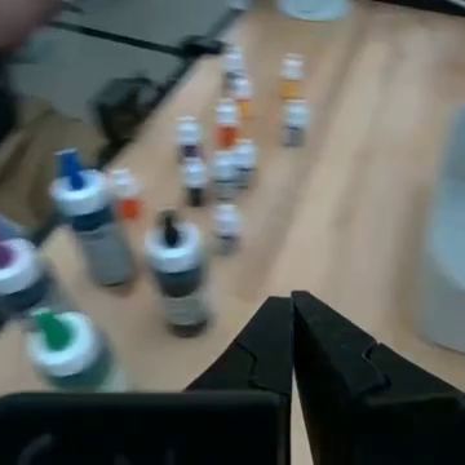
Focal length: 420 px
end effector approach offset of the bottle seen at 80,191 (m) ... 0.15
claw alignment to the blue-tipped seen at 69,155 (m; count left and up as positive) ... [0.11, 0.01]
lateral correction for the bottle seen at 80,191 ... left
end effector approach offset of the blue-tipped seen at 69,155 (m) ... 0.15
